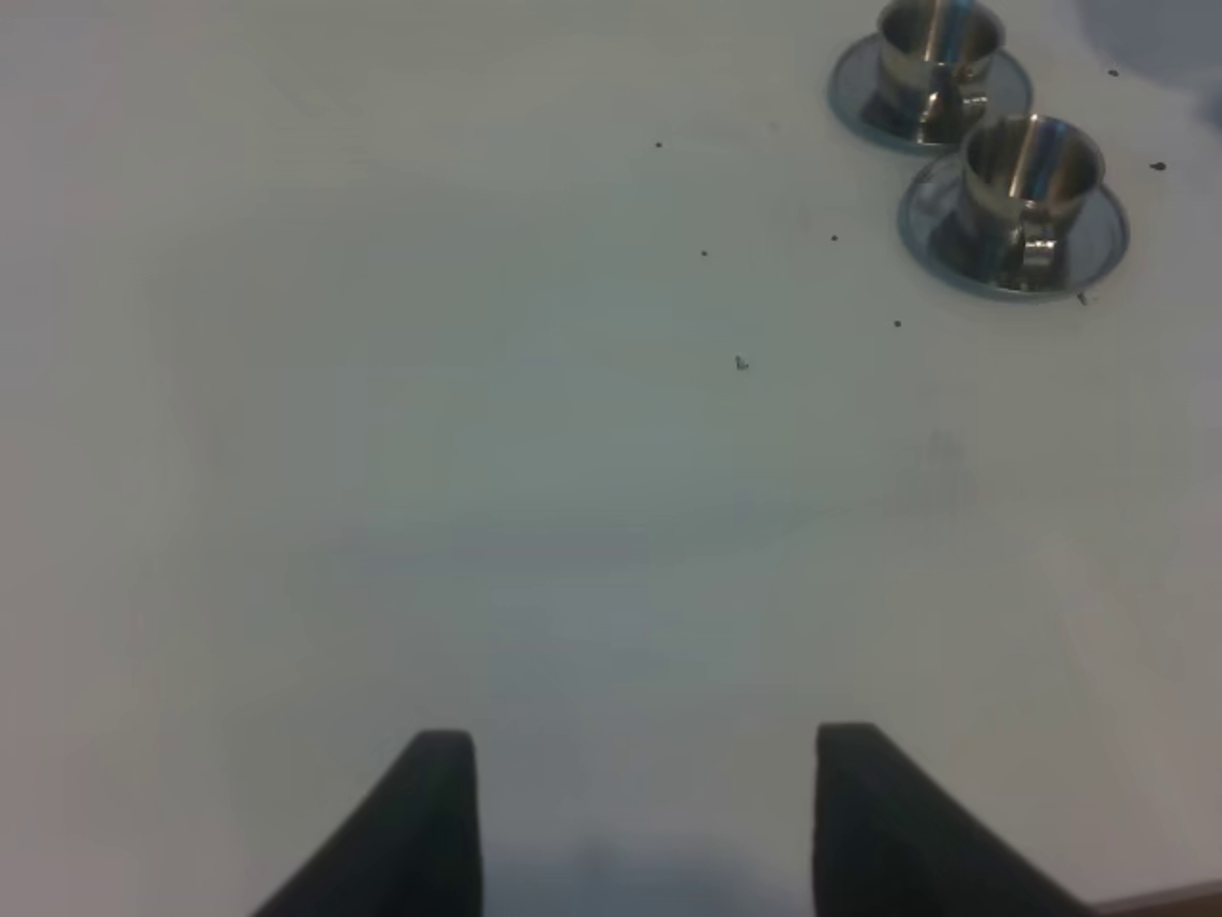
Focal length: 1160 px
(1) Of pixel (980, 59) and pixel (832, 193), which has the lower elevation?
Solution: pixel (832, 193)
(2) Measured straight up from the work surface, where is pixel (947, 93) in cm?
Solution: 2.4
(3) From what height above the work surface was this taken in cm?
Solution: 36.2
